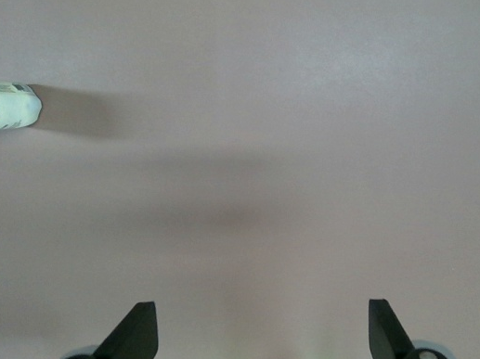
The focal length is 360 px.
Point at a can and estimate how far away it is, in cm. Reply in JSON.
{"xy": [12, 107], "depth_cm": 54.2}
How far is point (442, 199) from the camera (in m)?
0.641
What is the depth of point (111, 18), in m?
0.577
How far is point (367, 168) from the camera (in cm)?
63.0
